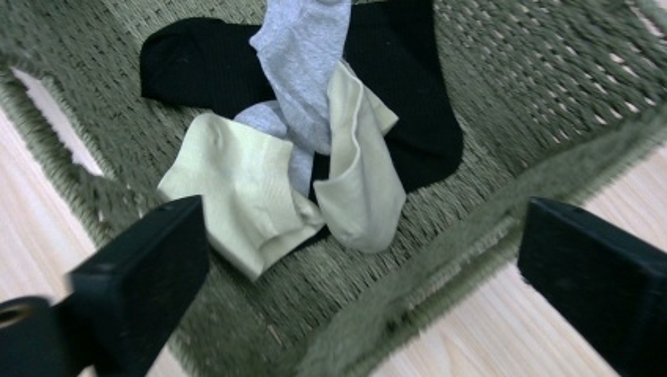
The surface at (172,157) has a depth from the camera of 10.5 inches.
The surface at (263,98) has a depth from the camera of 10.1 inches.
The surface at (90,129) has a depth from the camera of 8.2 inches.
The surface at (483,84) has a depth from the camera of 10.5 inches.
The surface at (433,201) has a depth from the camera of 10.1 inches.
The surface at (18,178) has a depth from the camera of 10.6 inches.
